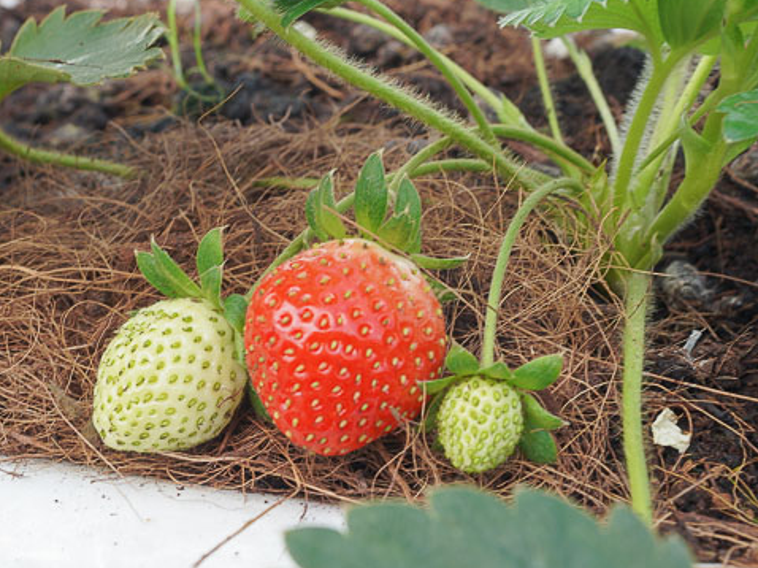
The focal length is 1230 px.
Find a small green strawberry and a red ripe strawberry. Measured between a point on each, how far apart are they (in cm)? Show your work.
Small green strawberry: at (173, 359), depth ~ 20.1 cm
Red ripe strawberry: at (343, 345), depth ~ 19.2 cm
Difference in the image plane ~ 2.9 cm
Depth difference = 20.1 - 19.2 = 0.9 cm
Straight-line distance = sqrt(difference in the image plane**2 + depth difference**2) = sqrt(2.9**2 + 0.9**2) = 3.0 cm
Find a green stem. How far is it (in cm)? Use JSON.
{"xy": [308, 42], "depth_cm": 22.1}
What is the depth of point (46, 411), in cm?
22.1
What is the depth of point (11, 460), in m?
0.21
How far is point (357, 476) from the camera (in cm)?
20.4
